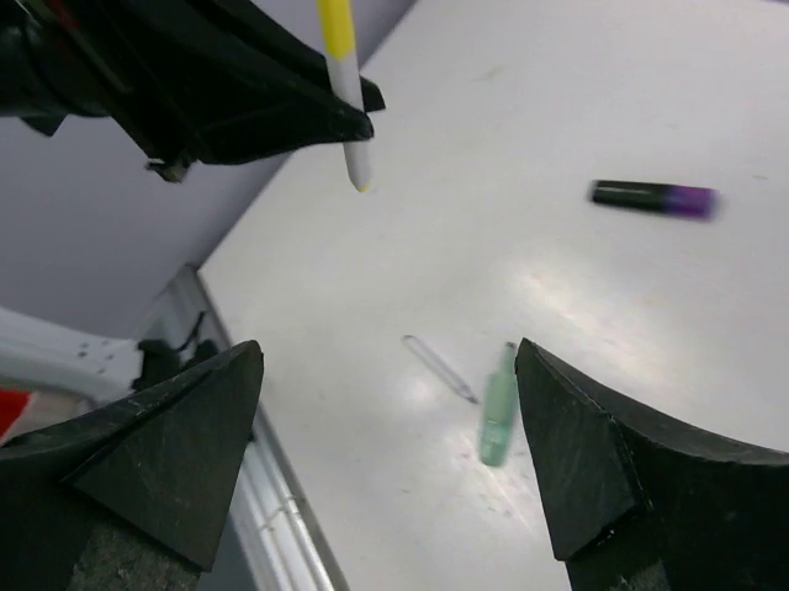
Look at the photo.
What lateral offset separates the pale yellow-white pen @ (329, 17) from the gripper's fingertips? Use mm. Roughly is fine.
Answer: For the pale yellow-white pen @ (329, 17): 24 millimetres left.
How far to go forward till I'm level with the pale yellow-white pen @ (329, 17)? Use mm. Roughly is fine.
Answer: 116 millimetres from the fingertips.
